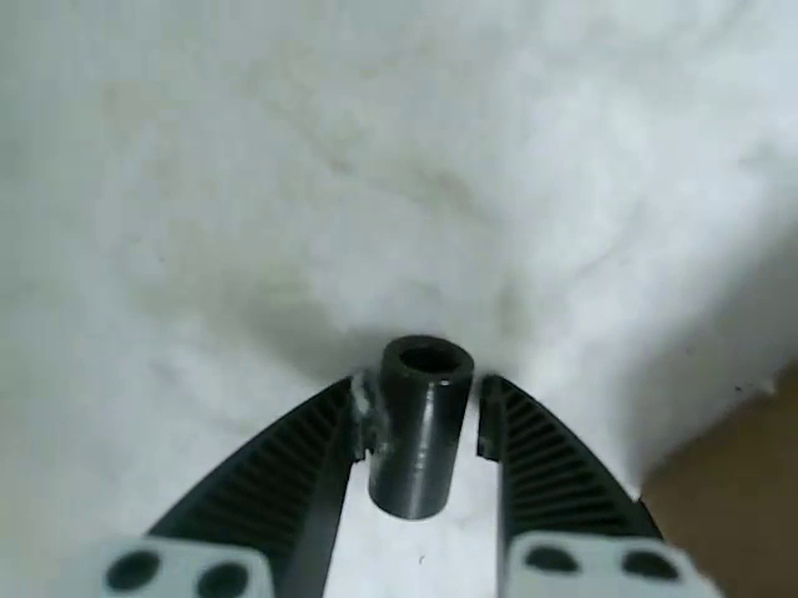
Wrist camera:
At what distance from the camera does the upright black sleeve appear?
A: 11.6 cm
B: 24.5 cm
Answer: A
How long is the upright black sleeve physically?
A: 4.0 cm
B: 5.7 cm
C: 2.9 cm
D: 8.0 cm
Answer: A
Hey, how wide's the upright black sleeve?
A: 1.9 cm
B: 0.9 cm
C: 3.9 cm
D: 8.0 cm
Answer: A
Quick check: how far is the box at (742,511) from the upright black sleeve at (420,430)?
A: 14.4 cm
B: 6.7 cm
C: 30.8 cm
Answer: B
